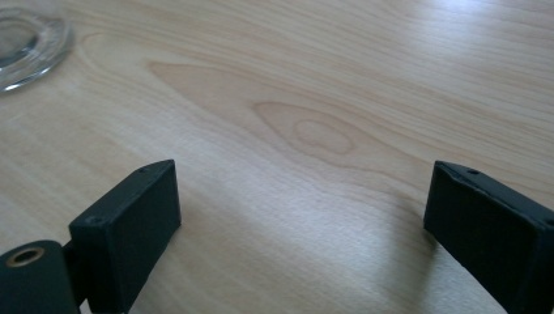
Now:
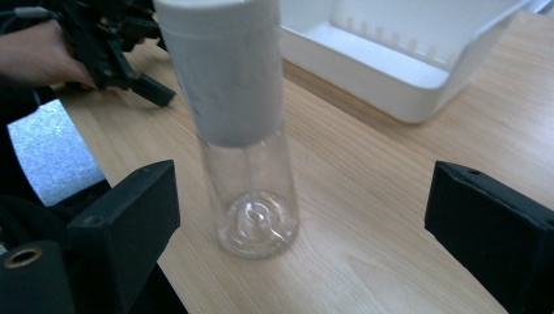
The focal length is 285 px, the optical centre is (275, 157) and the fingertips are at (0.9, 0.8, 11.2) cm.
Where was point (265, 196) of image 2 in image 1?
[20, 15]
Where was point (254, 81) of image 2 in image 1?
out of view
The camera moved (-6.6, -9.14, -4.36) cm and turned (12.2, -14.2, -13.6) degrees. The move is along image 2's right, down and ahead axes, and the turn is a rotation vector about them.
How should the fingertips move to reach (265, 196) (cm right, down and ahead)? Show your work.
In image 1: (20, 15)
Lens distortion: small
Corrected for the turn = (20, 15) rotated by (-12.2, 14.2, 13.6) degrees = (164, 63)
Disparity in y = 63 − 196 = -133 px
Pixels from centre = 63 − 157 = -94 px
Depth = (focal length × move down − pixels from centre × move ahead) ÷ disparity = (285 × (-9.14) − (-94) × (-4.36)) ÷ (-133) = (-2604.9 − 409.84) ÷ (-133) = -3014.74 ÷ (-133) = 22.7 cm
Right of the camera = (x − centre x) × depth ÷ focal length = (265 − 275) × 22.7 ÷ 285 = -0.8 cm
Down from the camera = (y − centre y) × depth ÷ focal length = (196 − 157) × 22.7 ÷ 285 = 3.1 cm
Offset = (right, down, depth) − fingertips = (-0.8, 3.1, 22.7) − (0.9, 0.8, 11.2) = (-1.7, 2.3, 11.5) cm
Between the fingers? no
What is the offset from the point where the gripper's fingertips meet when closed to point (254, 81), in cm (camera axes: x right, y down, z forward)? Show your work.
In image 1: out of view, so can't triangulate
Depth ≈ 10.8 cm
Right of the camera = (x − centre x) × depth ÷ focal length = (254 − 275) × 10.8 ÷ 285 = -0.8 cm
Down from the camera = (y − centre y) × depth ÷ focal length = (81 − 157) × 10.8 ÷ 285 = -2.9 cm
Offset = (right, down, depth) − fingertips = (-0.8, -2.9, 10.8) − (0.9, 0.8, 11.2) = (-1.7, -3.7, -0.4) cm
Between the fingers? no
